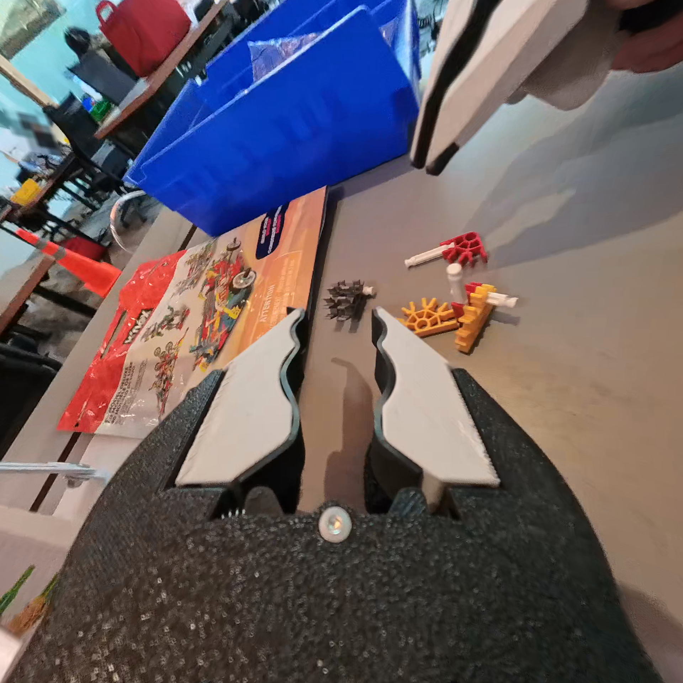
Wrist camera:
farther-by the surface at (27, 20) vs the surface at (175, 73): 240.9 centimeters.
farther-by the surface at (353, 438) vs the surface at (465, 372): 7.4 centimeters.
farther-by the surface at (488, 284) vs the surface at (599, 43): 5.5 centimeters.
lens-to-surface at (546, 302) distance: 14.9 centimeters.
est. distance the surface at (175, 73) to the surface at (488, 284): 232.6 centimeters.
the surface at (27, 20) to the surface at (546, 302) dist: 746.8 centimeters.
